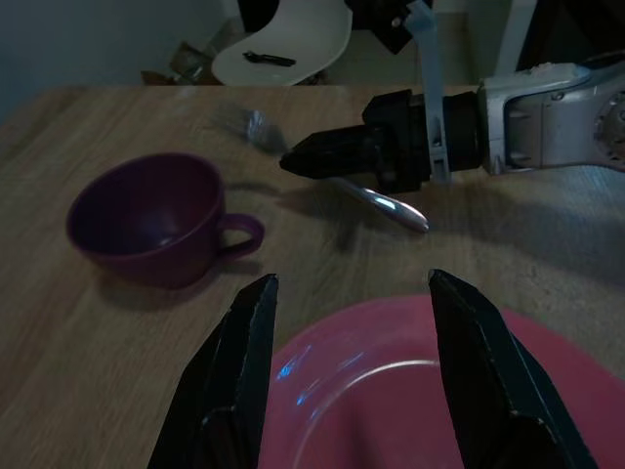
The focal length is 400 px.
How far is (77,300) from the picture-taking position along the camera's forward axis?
29.7 centimetres

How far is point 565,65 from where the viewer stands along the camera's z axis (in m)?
0.227

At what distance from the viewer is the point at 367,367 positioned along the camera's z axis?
0.236 meters

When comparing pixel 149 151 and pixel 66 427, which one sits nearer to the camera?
pixel 66 427

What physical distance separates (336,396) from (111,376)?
0.144 m

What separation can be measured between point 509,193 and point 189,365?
32.7 centimetres

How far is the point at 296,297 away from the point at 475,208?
166 millimetres

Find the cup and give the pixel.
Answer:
[147, 220]

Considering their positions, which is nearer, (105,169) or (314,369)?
(314,369)

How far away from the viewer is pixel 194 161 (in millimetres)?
297

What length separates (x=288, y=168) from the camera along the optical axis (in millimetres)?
311

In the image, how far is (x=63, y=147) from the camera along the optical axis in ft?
1.474

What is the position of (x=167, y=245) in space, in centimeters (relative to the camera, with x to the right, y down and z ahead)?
(-9.3, 0.7, 24.7)

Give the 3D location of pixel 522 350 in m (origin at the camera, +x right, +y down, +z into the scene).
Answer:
(0.038, 0.022, 0.073)

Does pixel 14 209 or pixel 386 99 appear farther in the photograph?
pixel 14 209

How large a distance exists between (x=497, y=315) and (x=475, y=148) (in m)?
0.202

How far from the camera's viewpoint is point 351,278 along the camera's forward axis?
292mm

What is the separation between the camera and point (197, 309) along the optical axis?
28.4 centimetres
